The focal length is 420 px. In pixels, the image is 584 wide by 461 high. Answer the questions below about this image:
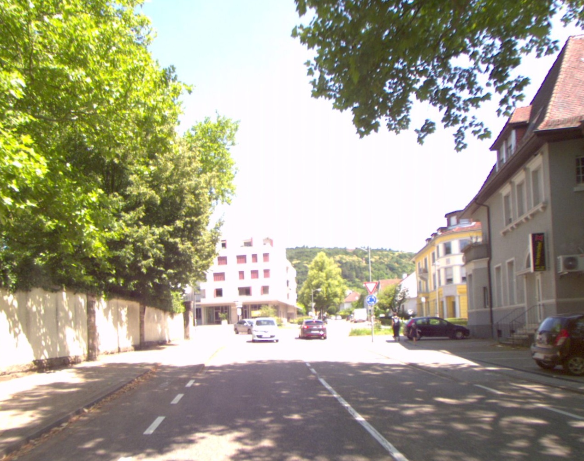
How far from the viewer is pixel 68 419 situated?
5995mm

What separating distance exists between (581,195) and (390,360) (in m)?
9.95

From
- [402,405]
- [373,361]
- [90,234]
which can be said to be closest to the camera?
[402,405]

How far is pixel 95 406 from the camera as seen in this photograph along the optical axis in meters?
7.01

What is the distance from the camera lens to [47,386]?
9.09m

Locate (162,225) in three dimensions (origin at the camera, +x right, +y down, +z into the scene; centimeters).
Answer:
(-605, -19, 1929)

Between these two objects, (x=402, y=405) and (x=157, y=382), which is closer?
(x=402, y=405)

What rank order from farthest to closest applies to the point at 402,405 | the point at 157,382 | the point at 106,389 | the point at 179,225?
the point at 179,225, the point at 157,382, the point at 106,389, the point at 402,405

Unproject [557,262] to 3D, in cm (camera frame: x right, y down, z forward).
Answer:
(1030, 144, 1770)

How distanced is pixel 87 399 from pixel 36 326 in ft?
14.6

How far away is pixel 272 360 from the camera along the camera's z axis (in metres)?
15.8

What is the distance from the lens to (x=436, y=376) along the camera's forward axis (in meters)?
11.3

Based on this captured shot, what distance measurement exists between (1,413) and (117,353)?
988cm

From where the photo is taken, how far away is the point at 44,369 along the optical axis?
10667mm

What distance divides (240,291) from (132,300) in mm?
59592

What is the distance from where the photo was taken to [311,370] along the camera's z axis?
1259cm

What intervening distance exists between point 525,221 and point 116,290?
1833 centimetres

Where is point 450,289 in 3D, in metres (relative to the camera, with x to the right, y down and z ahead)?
(18.49, 7.37, 51.72)

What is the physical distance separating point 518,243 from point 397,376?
13.2 m

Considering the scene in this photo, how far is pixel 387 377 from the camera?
11.2 meters

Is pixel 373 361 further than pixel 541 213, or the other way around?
pixel 541 213

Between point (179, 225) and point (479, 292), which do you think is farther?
point (479, 292)

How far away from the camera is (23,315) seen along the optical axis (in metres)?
10.3
